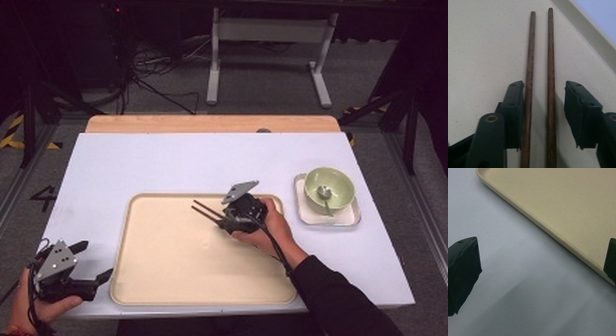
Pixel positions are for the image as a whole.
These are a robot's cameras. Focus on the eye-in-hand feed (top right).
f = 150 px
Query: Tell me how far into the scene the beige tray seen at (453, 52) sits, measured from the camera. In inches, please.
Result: That's 5.0 in.
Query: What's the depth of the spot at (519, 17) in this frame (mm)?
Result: I'd estimate 142 mm.
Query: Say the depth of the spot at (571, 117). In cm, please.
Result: 8.1 cm.
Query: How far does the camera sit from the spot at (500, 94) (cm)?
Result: 11.4 cm or so.
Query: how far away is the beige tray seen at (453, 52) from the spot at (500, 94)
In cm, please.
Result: 5.5 cm or so.
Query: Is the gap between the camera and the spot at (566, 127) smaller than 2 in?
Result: No.
